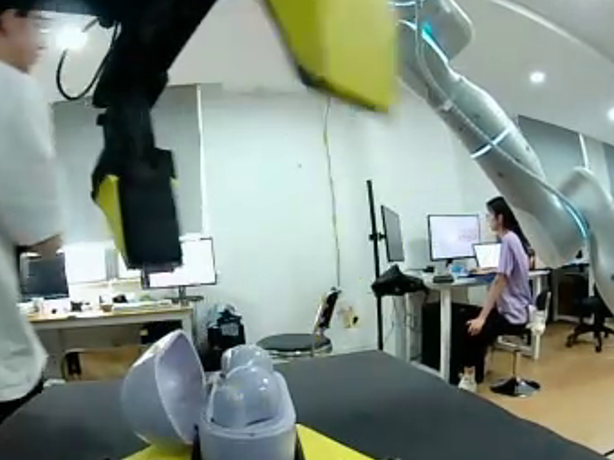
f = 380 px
[request] The point at <519, 103> is how far from the point at <255, 125>? Report lengths in m. Just the number.
[reply] 2.8
[request] closest to cam between the point at <325, 276> and the point at <519, 103>?
[reply] point at <325, 276>
[request] Identify the one closer to the camera: the point at <327, 423> or the point at <315, 249>.
[reply] point at <327, 423>
[request] between the point at <454, 377> and the point at <255, 125> which is further from camera
[reply] point at <255, 125>
[request] Please determine how far apart the point at <315, 249> and the point at <454, 377> are. Report lengths in m. Just the number.
[reply] 1.4
[request] How far into the scene is the point at <174, 139>, counting from the camera? Report lengths in m. Just the number.
[reply] 2.8
